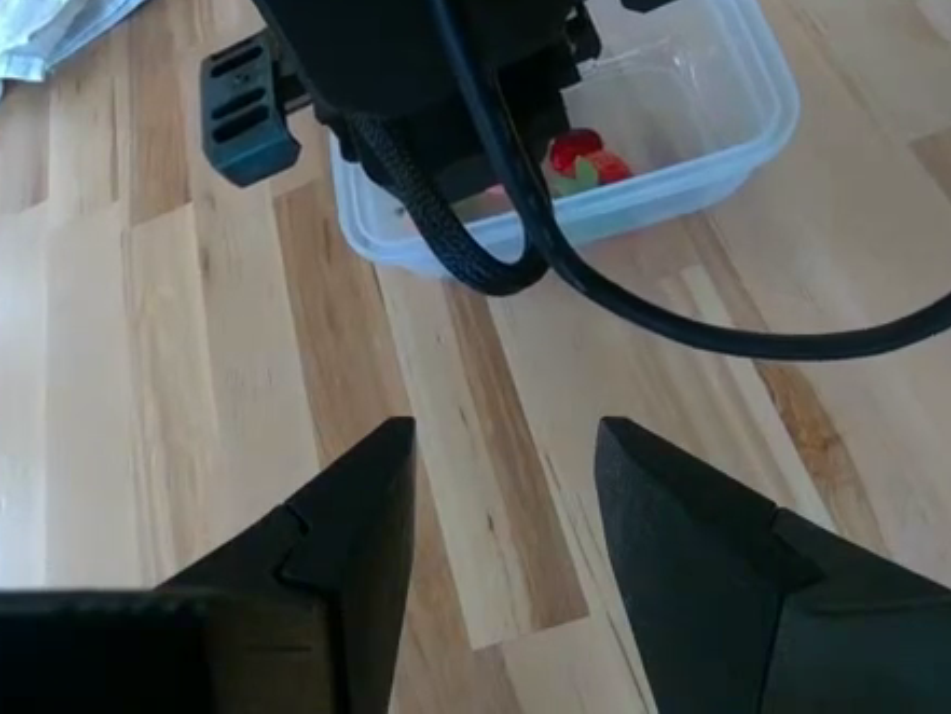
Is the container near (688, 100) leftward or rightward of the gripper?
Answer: Right
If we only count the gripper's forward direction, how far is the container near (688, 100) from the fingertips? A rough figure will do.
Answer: 229 millimeters
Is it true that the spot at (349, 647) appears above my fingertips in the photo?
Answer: No
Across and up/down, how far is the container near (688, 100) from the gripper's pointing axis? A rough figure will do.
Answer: Right: 92 millimeters, up: 47 millimeters
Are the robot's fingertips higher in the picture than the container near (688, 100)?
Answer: No
